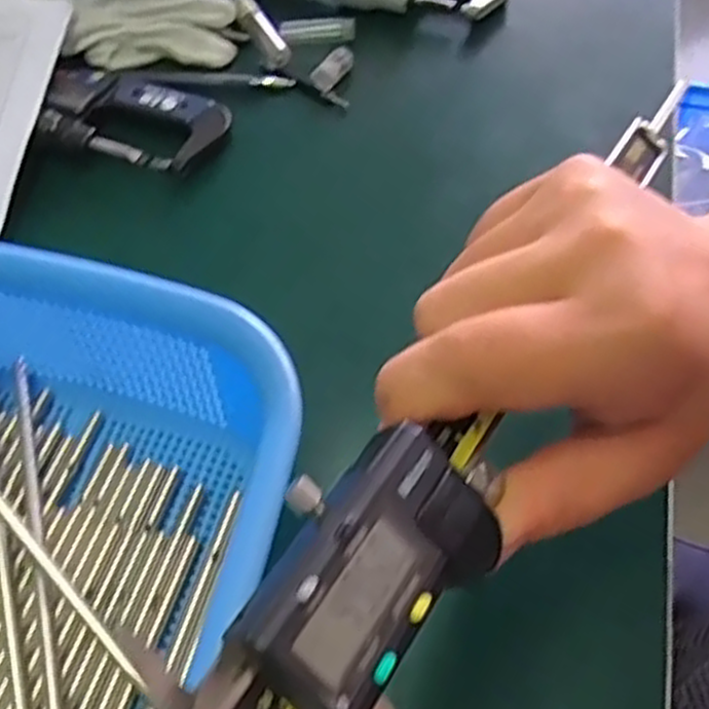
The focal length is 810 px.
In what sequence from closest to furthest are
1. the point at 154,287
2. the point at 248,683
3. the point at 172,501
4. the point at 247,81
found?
1. the point at 248,683
2. the point at 154,287
3. the point at 172,501
4. the point at 247,81

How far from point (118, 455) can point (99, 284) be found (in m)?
0.075

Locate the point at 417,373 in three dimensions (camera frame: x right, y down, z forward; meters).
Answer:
(0.014, 0.004, 0.187)

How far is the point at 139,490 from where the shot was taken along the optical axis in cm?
31.5

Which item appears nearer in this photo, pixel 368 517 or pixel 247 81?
pixel 368 517

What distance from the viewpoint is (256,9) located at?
446 millimetres

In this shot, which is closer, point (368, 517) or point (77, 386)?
point (368, 517)

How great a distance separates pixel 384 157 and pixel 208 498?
21.4cm

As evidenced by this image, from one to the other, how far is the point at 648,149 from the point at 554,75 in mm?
195

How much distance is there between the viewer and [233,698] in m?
0.149

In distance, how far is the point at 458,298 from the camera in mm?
197

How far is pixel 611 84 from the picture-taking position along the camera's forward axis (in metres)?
0.448

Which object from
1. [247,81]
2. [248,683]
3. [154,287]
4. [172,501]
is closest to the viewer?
[248,683]

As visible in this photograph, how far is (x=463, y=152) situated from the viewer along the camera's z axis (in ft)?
1.445

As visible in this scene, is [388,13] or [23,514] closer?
[23,514]

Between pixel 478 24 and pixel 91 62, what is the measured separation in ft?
0.716

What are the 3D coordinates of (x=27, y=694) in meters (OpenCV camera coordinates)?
(-0.109, 0.113, 0.273)

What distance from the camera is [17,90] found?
404mm

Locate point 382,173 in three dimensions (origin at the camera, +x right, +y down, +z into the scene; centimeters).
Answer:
(1.5, -9.9, 43.5)

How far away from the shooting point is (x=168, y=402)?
1.102 ft

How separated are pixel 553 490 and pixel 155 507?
0.567 feet

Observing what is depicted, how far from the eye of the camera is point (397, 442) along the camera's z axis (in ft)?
0.584

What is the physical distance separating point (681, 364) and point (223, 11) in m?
0.356
